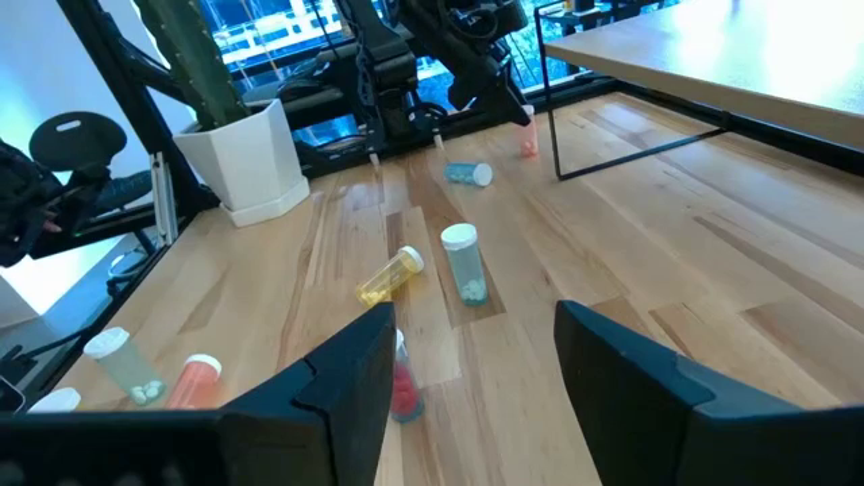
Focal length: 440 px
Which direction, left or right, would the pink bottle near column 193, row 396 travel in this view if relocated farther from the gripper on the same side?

Left

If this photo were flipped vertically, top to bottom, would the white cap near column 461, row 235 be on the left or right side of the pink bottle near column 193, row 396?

Right

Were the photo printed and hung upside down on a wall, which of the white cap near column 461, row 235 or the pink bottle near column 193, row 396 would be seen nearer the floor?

The white cap

